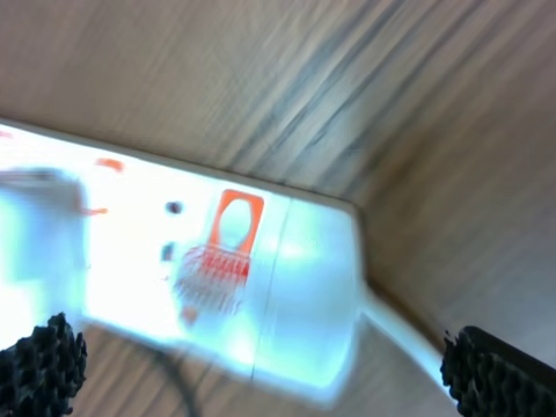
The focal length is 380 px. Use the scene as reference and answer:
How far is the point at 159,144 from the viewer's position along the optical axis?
6.17 inches

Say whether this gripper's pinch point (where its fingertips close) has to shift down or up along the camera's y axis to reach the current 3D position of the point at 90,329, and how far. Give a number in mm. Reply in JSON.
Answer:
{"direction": "down", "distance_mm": 26}

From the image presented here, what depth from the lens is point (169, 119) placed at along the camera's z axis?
0.504 ft

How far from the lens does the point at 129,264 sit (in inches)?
5.49

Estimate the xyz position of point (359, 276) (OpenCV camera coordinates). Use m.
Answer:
(0.026, 0.022, 0.123)

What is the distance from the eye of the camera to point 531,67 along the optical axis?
12.0 centimetres

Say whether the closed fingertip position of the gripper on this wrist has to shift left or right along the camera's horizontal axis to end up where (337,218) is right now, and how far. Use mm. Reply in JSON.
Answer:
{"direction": "right", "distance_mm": 21}

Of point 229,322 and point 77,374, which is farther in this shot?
point 229,322

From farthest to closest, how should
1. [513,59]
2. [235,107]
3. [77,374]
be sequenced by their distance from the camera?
[235,107] > [513,59] > [77,374]

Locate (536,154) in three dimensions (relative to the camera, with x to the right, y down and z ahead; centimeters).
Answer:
(8.5, -1.8, 12.4)

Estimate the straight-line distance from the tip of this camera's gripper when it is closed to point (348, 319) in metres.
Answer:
0.04

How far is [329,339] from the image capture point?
12.6cm

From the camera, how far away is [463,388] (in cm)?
9.2

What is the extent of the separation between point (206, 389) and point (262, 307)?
0.07 meters

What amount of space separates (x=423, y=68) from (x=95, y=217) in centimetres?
12.8

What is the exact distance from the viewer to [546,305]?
0.13 metres

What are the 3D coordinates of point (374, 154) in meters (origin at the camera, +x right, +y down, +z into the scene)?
(0.035, -0.019, 0.136)

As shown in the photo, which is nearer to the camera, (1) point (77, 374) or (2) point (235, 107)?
(1) point (77, 374)

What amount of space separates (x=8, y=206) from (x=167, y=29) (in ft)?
0.29

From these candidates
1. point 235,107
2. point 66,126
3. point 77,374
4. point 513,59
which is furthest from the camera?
point 66,126

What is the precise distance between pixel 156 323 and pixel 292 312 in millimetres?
54

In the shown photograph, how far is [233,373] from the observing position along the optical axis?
168 millimetres

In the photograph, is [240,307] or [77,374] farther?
[240,307]

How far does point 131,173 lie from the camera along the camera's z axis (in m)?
0.14

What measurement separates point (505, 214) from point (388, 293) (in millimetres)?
49

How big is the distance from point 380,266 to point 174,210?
0.08 metres

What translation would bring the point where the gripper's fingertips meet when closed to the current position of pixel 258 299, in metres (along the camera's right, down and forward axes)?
(-0.005, -0.003, 0.034)
